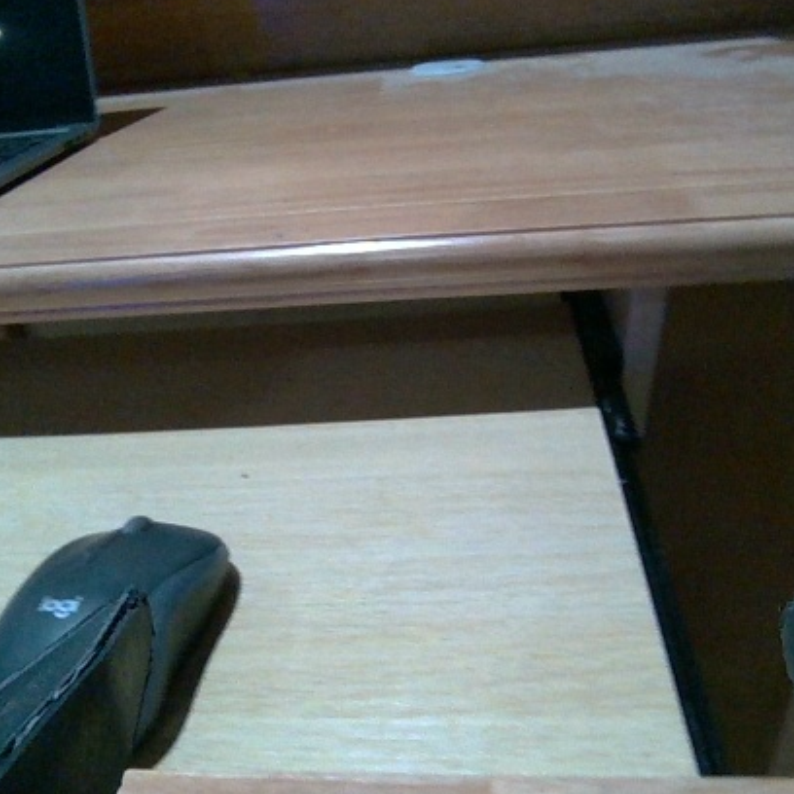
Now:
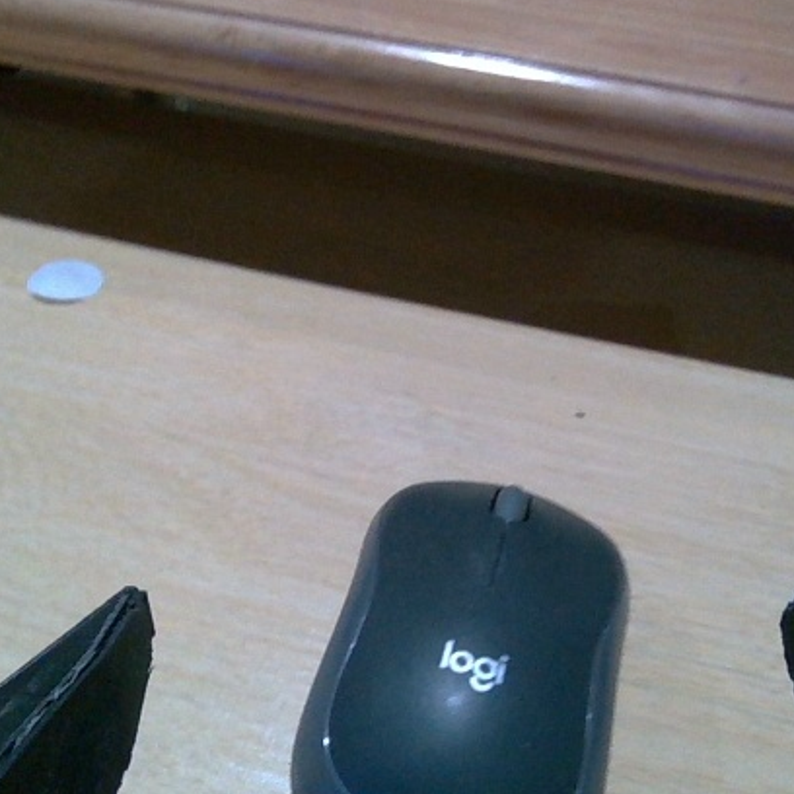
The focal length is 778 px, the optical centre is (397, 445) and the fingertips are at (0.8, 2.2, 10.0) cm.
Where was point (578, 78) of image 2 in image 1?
[175, 258]
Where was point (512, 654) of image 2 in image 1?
[87, 595]
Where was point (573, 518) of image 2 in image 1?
[191, 529]
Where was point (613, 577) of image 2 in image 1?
[206, 551]
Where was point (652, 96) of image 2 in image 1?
[221, 258]
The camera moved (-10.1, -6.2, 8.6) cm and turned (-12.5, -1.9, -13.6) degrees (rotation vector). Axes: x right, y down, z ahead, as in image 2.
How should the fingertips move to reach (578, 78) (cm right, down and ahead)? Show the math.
Same point in image 1: (175, 258)
Lens distortion: small
With the camera's turn undone = (175, 258) rotated by (12.5, 1.9, 13.6) degrees = (259, 20)
Parallax in x = 259 - 578 = -319 px
Pixels from centre = 259 - 397 = -138 px
Depth = (focal length × move right - pixels from centre × move ahead) / parallax = (778 × (-10.1) - (-138) × 8.6) / (-319) = (-7857.8 - (-1186.8)) / (-319) = -6671 / (-319) = 20.9 cm
Right of the camera = (x - centre x) × depth / focal length = (578 - 397) × 20.9 / 778 = 4.9 cm
Down from the camera = (y - centre y) × depth / focal length = (78 - 445) × 20.9 / 778 = -9.9 cm
From the fingertips = (right, down, depth) - fingertips = (4.9, -9.9, 20.9) - (0.8, 2.2, 10.0) = (4.1, -12.1, 10.9) cm
Between the fingers? no
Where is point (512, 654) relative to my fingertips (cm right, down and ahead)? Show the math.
Same point in image 1: (87, 595)
Lens distortion: small
With the camera's turn undone = (87, 595) rotated by (12.5, 1.9, 13.6) degrees = (113, 352)
Parallax in x = 113 - 512 = -399 px
Pixels from centre = 113 - 397 = -284 px
Depth = (focal length × move right - pixels from centre × move ahead) / parallax = (778 × (-10.1) - (-284) × 8.6) / (-399) = (-7857.8 - (-2442.4)) / (-399) = -5415.4 / (-399) = 13.6 cm
Right of the camera = (x - centre x) × depth / focal length = (512 - 397) × 13.6 / 778 = 2.0 cm
Down from the camera = (y - centre y) × depth / focal length = (654 - 445) × 13.6 / 778 = 3.7 cm
From the fingertips = (right, down, depth) - fingertips = (2.0, 3.7, 13.6) - (0.8, 2.2, 10.0) = (1.2, 1.5, 3.6) cm
Between the fingers? no
